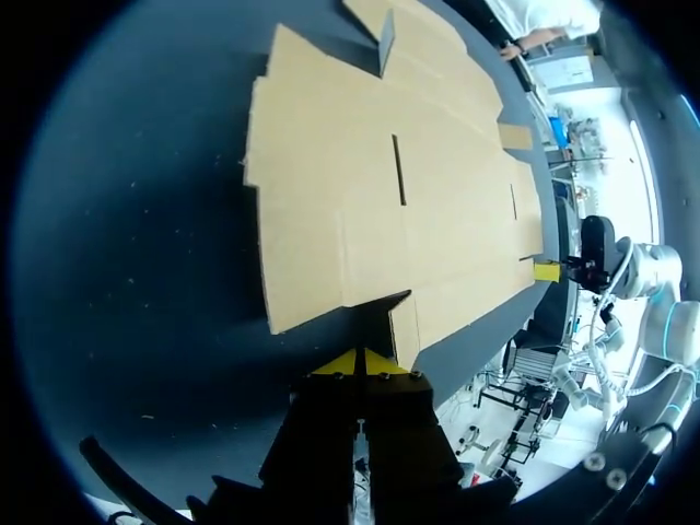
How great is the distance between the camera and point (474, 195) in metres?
0.168

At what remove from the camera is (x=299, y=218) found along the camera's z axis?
86 millimetres

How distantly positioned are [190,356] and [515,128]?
368 mm

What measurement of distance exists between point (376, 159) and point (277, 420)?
0.141m

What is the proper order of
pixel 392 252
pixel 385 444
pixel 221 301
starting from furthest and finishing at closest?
1. pixel 392 252
2. pixel 221 301
3. pixel 385 444

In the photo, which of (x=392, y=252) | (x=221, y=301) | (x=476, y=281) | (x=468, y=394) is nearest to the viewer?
(x=221, y=301)

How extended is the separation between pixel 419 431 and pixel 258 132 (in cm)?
12.2

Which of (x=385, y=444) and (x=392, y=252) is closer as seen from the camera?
(x=385, y=444)

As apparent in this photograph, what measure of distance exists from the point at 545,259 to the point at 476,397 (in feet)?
6.680

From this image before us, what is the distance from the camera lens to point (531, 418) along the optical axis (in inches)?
120.37

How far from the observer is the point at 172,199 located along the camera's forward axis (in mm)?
62

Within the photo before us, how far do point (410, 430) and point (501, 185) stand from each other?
246 mm

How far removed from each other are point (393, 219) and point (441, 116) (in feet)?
0.360

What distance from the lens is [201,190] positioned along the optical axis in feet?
0.225

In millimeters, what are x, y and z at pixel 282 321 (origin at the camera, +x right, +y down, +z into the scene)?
(-30, 20, 84)

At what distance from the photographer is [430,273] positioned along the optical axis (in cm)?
13.7

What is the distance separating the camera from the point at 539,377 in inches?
49.20

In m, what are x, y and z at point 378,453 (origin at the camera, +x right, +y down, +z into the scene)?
(0.005, 0.051, 0.049)

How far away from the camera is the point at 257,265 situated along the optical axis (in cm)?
8.3

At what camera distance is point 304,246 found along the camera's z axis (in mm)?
88

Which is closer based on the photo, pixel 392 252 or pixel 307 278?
pixel 307 278

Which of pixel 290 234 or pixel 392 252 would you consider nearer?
pixel 290 234

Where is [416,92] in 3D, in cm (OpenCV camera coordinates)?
(4.2, -13.2, 13.0)
